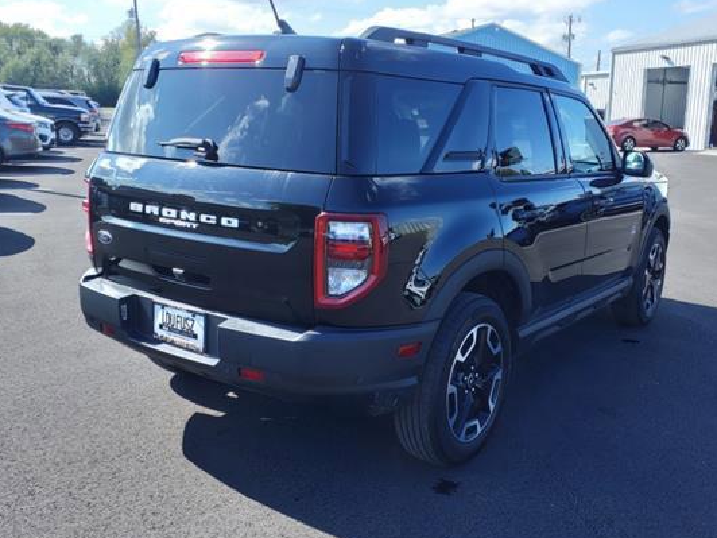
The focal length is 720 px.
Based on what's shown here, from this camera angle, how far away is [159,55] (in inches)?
145

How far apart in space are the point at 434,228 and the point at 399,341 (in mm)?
526

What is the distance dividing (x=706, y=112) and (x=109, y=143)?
1333 inches

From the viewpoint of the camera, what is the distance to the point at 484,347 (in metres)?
3.72

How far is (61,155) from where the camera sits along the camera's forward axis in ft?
72.6

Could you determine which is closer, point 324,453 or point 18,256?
point 324,453

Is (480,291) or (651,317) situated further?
(651,317)

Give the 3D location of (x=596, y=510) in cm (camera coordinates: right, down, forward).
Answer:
(107, 109, 325)

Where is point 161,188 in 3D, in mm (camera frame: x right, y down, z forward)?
(-916, -375, 3358)

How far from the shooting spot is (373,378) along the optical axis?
3000 millimetres

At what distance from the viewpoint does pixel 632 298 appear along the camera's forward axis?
5.85 metres

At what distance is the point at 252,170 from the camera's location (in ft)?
10.2

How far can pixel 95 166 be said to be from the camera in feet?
12.5

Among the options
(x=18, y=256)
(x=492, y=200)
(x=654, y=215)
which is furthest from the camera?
(x=18, y=256)

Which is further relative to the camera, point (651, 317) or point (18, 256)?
point (18, 256)

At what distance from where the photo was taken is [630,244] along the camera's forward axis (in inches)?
217

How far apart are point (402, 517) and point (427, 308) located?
931mm

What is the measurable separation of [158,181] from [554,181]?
2.28m

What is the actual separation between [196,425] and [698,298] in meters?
5.30

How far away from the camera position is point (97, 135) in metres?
33.1

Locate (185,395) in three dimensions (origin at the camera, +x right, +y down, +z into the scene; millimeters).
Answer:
(-1058, 774, 4412)

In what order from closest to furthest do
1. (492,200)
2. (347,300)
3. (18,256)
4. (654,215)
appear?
(347,300), (492,200), (654,215), (18,256)

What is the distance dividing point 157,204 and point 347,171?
101 cm
